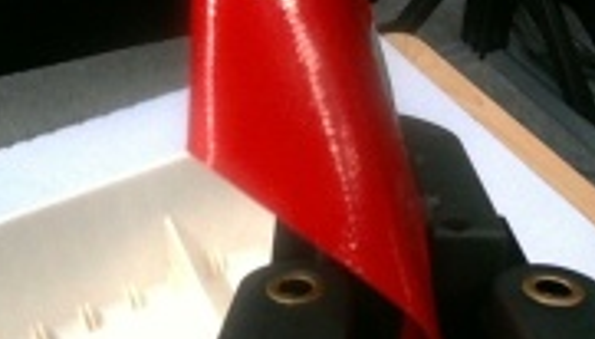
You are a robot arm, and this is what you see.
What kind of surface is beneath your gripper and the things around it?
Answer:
There is a bright white surface with a light wood-coloured edge.
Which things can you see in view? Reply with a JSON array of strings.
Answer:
["glossy red object", "black gripper parts with brass-coloured inserts", "pale ribbed container", "white surface with a wood-coloured edge"]
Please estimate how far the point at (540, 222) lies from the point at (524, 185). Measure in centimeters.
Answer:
3.3 cm
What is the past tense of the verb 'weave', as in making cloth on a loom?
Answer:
Wove
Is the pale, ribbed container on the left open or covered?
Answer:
It is open at the top, so its inside wall can be seen.
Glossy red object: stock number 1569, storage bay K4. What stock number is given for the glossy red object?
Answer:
The stock number of the glossy red object is 1569.
